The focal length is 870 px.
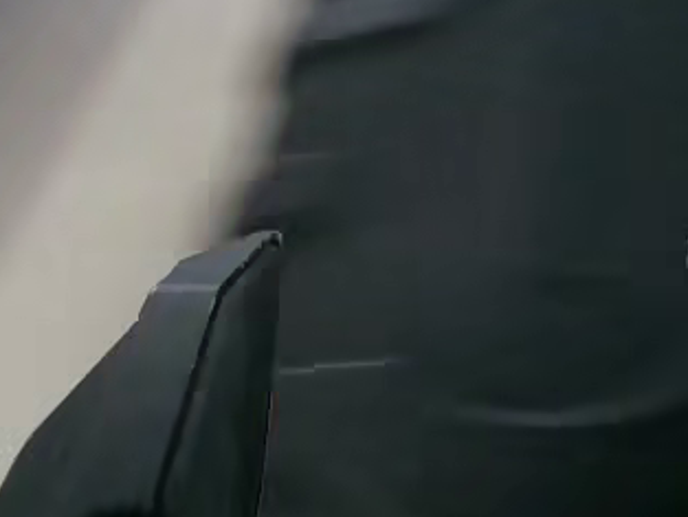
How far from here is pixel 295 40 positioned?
30.0 centimetres

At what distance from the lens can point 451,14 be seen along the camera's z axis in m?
0.273

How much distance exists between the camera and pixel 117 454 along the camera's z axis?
0.065 metres

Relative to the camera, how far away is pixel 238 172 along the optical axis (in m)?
0.264

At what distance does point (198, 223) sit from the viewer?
254 millimetres

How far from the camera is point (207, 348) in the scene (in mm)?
73

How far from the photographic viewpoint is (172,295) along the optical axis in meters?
0.081

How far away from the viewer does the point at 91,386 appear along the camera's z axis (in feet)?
0.237
